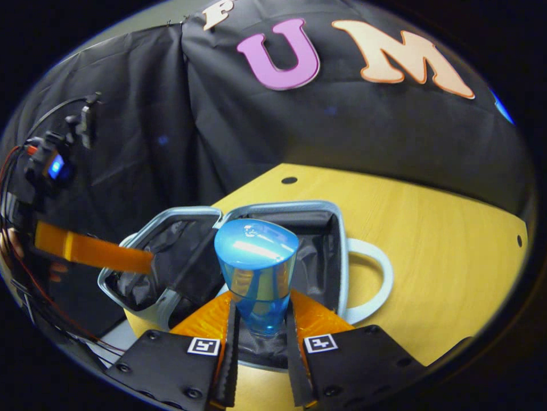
Weighing the creased black cloth backdrop located at (249,131) against the point at (360,189) for camera distance, the nearer is the point at (360,189).
The camera sees the point at (133,100) at a depth of 46.1 centimetres.
By my estimate, the point at (354,216) is 38.5 centimetres from the camera.
The point at (151,313) appears at a camera distance of 16.5 centimetres.
The distance from the creased black cloth backdrop located at (249,131) to the point at (247,234) is 70.6 centimetres.
For the point at (218,308) versus the point at (381,310), the deeper object is the point at (381,310).
The Euclidean distance from the point at (133,100) to the point at (381,310) measures 103.7 centimetres.
The point at (218,308) and the point at (151,313) are 17.2 centimetres apart.
